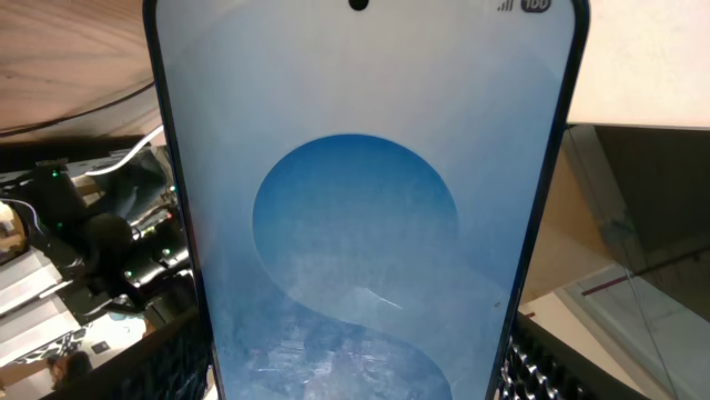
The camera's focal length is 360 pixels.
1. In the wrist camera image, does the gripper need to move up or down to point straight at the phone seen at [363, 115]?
To aim directly at the phone, the end effector must shift, in its own camera frame, up.
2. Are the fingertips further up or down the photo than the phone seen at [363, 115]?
In the photo, the fingertips appear further down.
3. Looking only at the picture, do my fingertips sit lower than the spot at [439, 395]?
No.
